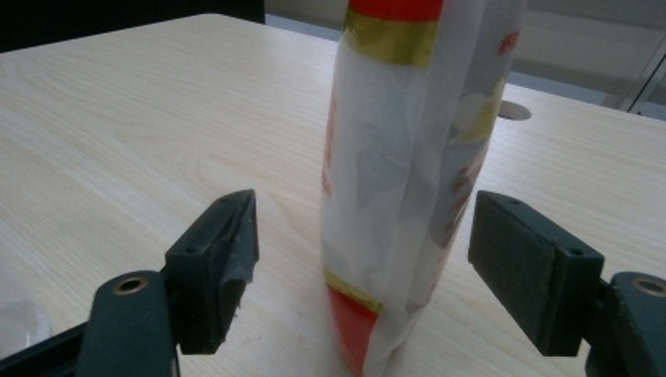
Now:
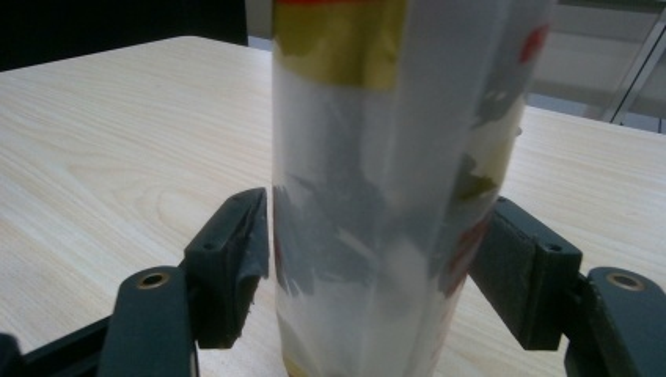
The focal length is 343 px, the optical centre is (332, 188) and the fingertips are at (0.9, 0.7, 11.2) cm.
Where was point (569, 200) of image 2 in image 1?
[569, 179]
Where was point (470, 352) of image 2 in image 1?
[468, 297]
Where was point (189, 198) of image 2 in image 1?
[224, 165]
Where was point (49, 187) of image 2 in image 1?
[101, 151]
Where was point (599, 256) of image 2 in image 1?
[591, 228]
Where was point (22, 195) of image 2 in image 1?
[80, 157]
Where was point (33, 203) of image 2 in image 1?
[90, 164]
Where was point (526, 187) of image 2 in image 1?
[529, 166]
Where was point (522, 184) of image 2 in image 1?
[525, 163]
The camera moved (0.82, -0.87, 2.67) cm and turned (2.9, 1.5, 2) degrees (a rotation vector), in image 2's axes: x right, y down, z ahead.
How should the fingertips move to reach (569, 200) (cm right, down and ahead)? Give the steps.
Match in image 1: (569, 179)
Lens distortion: small
Corrected for the turn = (569, 179) rotated by (-2.9, -1.5, -2) degrees = (556, 188)
Shift in x = 556 − 569 = -13 px
Pixels from centre = 556 − 332 = 224 px
Depth = (focal length × move right − pixels from centre × move ahead) ÷ shift = (343 × 0.82 − 224 × 2.67) ÷ (-13) = (281.26 − 598.08) ÷ (-13) = -316.82 ÷ (-13) = 24.4 cm
Right of the camera ≈ 17.1 cm
Down from the camera ≈ 0.9 cm
From the fingertips = (right, down, depth) − fingertips = (17.1, 0.9, 24.4) − (0.9, 0.7, 11.2) = (16.2, 0.2, 13.2) cm
Between the fingers? no
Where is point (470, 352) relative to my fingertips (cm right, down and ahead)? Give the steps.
Match in image 1: (468, 297)
Lens distortion: small
Corrected for the turn = (468, 297) rotated by (-2.9, -1.5, -2) degrees = (464, 310)
Shift in y = 310 − 352 = -42 px
Pixels from centre = 310 − 188 = 122 px
Depth = (focal length × move down − pixels from centre × move ahead) ÷ shift = (343 × (-0.87) − 122 × 2.67) ÷ (-42) = (-298.41 − 325.74) ÷ (-42) = -624.15 ÷ (-42) = 14.9 cm
Right of the camera = (x − centre x) × depth ÷ focal length = (470 − 332) × 14.9 ÷ 343 = 6.0 cm
Down from the camera = (y − centre y) × depth ÷ focal length = (352 − 188) × 14.9 ÷ 343 = 7.1 cm
From the fingertips = (right, down, depth) − fingertips = (6.0, 7.1, 14.9) − (0.9, 0.7, 11.2) = (5.1, 6.4, 3.7) cm
Between the fingers? no
